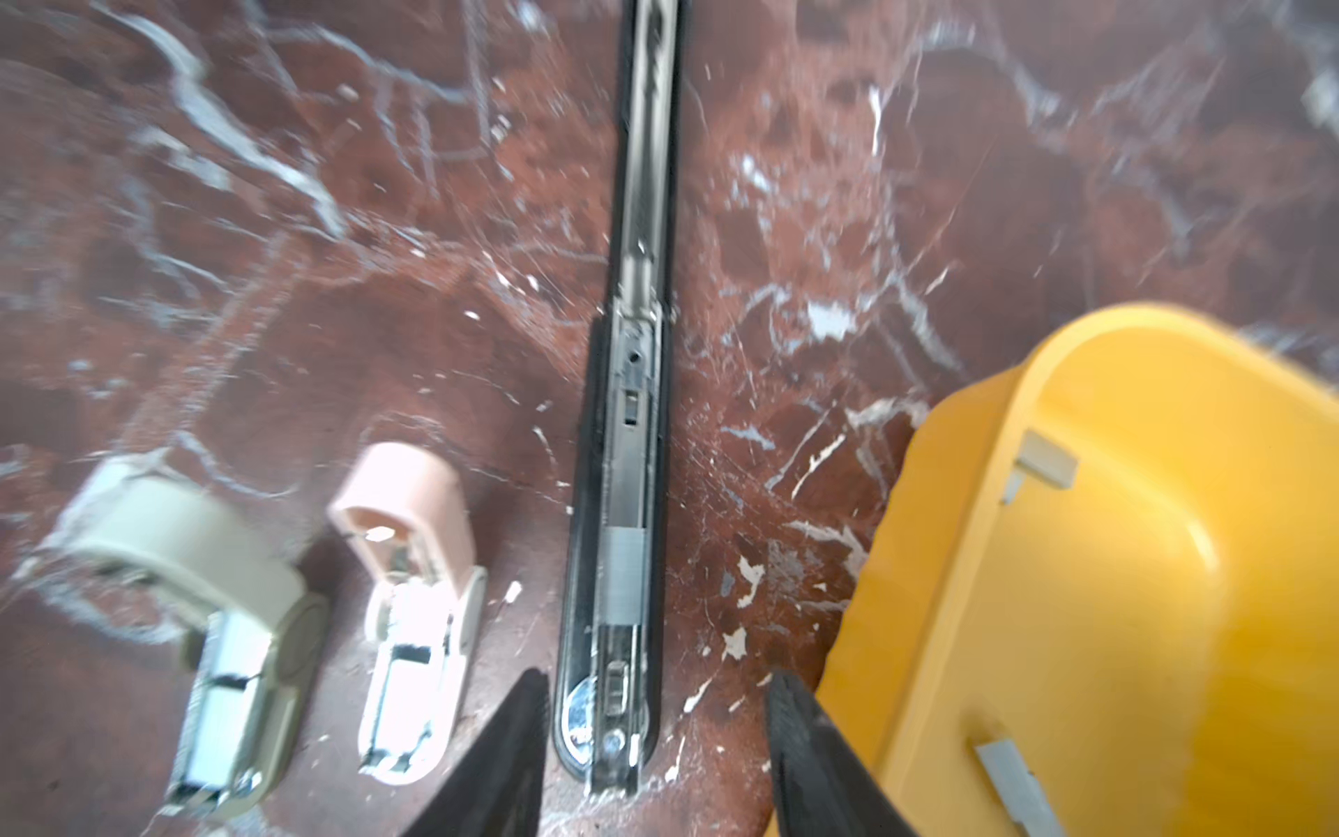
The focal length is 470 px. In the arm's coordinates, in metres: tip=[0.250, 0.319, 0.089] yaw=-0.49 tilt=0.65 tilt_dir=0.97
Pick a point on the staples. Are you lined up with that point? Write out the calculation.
Staples: at (1047, 461)
Where the gripper would land, going straight down: (634, 631)
Gap right in the image ~ 0.166 m
Gap up in the image ~ 0.051 m
Image right, in the arm's axes = (cos(yaw), sin(yaw)) = (cos(-0.49), sin(-0.49)) = (0.882, -0.471)
Image up, in the arm's axes = (-sin(yaw), cos(yaw)) = (0.471, 0.882)
Move = gap right * image right + gap up * image up = 0.166 * (0.882, -0.471) + 0.051 * (0.471, 0.882) = (0.170, -0.033) m
Goal = tip + move = (0.250, 0.319) + (0.170, -0.033) = (0.420, 0.286) m
Distance to move = sqrt(0.170**2 + (-0.033)**2) = 0.173 m
Lined up (within 0.02 m)? 0.173 >= 0.02, so no
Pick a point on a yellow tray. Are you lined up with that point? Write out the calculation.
Yellow tray: at (905, 579)
Where the gripper would land, going straight down: (634, 631)
Gap right in the image ~ 0.082 m
Gap up in the image ~ 0.013 m
Image right, in the arm's axes = (cos(yaw), sin(yaw)) = (cos(-0.49), sin(-0.49)) = (0.882, -0.471)
Image up, in the arm's axes = (-sin(yaw), cos(yaw)) = (0.471, 0.882)
Move = gap right * image right + gap up * image up = 0.082 * (0.882, -0.471) + 0.013 * (0.471, 0.882) = (0.078, -0.027) m
Goal = tip + move = (0.250, 0.319) + (0.078, -0.027) = (0.328, 0.292) m
Distance to move = sqrt(0.078**2 + (-0.027)**2) = 0.083 m
Lined up (within 0.02 m)? 0.083 >= 0.02, so no
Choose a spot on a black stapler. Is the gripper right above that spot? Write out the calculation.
Black stapler: at (623, 434)
Where the gripper would land, going straight down: (634, 631)
Gap right in the image ~ -0.003 m
Gap up in the image ~ 0.055 m
Image right, in the arm's axes = (cos(yaw), sin(yaw)) = (cos(-0.49), sin(-0.49)) = (0.882, -0.471)
Image up, in the arm's axes = (-sin(yaw), cos(yaw)) = (0.471, 0.882)
Move = gap right * image right + gap up * image up = -0.003 * (0.882, -0.471) + 0.055 * (0.471, 0.882) = (0.023, 0.050) m
Goal = tip + move = (0.250, 0.319) + (0.023, 0.050) = (0.273, 0.369) m
Distance to move = sqrt(0.023**2 + 0.050**2) = 0.055 m
Lined up (within 0.02 m)? 0.055 >= 0.02, so no
